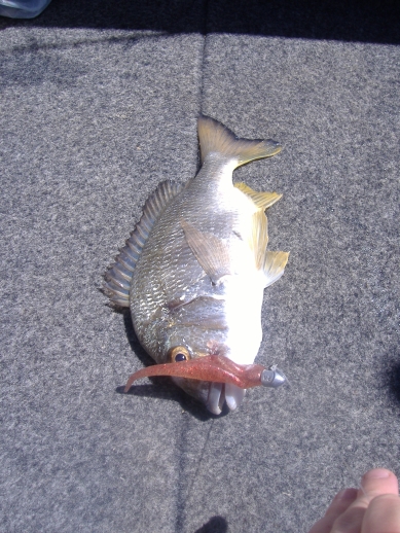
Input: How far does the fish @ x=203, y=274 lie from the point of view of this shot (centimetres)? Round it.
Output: 55 centimetres.
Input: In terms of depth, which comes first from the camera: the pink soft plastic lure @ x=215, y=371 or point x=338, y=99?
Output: The pink soft plastic lure @ x=215, y=371.
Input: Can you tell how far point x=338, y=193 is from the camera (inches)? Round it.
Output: 27 inches.
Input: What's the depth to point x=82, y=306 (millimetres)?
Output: 620 millimetres.
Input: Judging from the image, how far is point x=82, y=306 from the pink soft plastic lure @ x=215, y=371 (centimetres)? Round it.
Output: 17 centimetres.
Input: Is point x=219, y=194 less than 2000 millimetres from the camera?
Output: Yes.
